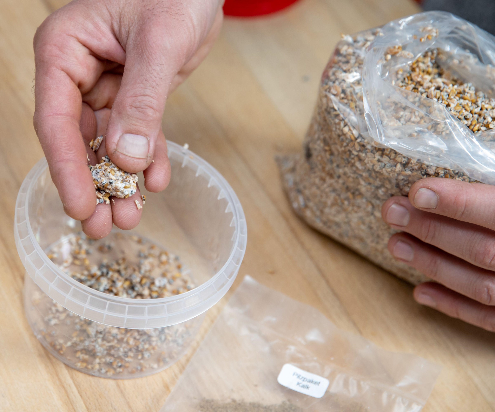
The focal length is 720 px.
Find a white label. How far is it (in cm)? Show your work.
Pixel: (302, 381)
Endpoints: (278, 373), (326, 389)
Size in the image = √((326 - 278)² + (389 - 373)²) = 51 px
Real size ≈ 2.8 cm
Depth = focal length × real size / size in the image = 720 × 2.8 / 51 = 39.5 cm
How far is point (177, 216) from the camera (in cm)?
44.3
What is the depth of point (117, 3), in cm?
37.6
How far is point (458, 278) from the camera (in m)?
0.399
